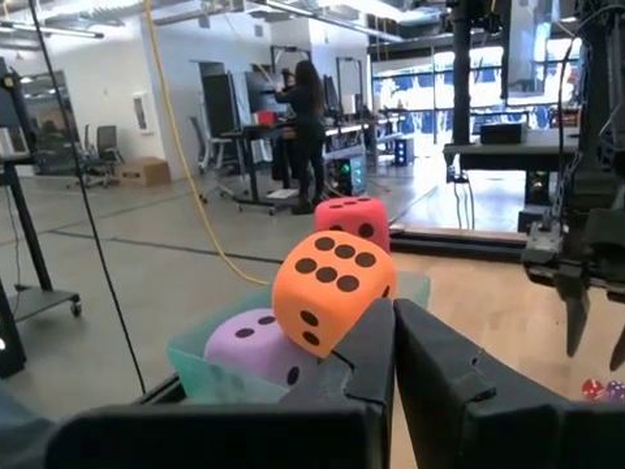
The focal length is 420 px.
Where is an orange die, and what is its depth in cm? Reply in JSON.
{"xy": [337, 274], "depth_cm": 32.0}
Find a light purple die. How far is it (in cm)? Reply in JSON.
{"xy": [250, 345], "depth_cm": 36.4}
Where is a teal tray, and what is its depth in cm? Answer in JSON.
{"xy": [215, 383], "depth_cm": 37.5}
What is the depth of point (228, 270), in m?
2.979
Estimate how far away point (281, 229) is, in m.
3.847
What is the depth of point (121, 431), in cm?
3.5
